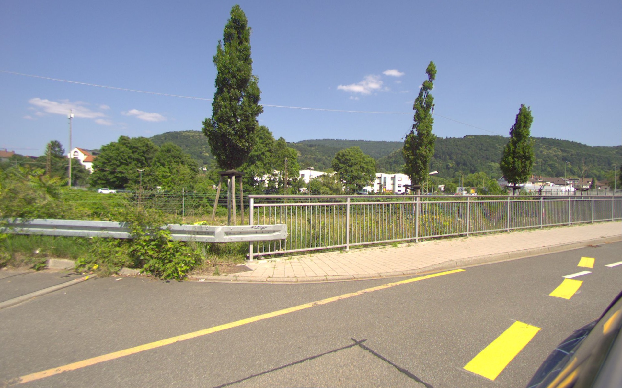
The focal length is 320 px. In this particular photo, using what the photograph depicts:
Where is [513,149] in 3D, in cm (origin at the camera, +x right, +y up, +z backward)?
(994, 187, -1545)

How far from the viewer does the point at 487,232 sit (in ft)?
36.9

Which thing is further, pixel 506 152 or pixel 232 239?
pixel 506 152

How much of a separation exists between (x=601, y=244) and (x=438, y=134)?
19.2ft

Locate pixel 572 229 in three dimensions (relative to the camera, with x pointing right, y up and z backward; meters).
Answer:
(10.25, -1.44, -12.38)

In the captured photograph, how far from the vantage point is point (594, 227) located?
13.2m

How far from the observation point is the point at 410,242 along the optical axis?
28.9 feet

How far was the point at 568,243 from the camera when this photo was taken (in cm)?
915

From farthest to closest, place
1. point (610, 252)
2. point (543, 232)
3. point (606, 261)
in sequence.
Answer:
point (543, 232) → point (610, 252) → point (606, 261)

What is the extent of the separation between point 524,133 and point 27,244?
18.4 metres

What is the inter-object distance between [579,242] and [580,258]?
2780 mm

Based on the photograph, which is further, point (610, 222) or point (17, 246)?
point (610, 222)

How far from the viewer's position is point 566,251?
27.5ft

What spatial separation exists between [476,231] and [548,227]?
4.69 m

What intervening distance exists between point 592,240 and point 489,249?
4.81 metres

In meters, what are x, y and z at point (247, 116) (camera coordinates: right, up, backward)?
(-1.51, 1.80, -8.17)

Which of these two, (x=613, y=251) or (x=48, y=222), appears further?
(x=613, y=251)

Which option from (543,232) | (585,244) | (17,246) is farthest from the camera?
(543,232)

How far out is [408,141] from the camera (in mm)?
12061

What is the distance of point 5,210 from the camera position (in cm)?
633

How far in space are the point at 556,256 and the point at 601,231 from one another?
21.3ft

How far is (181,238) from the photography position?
6162 millimetres

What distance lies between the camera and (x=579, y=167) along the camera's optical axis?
1949 cm
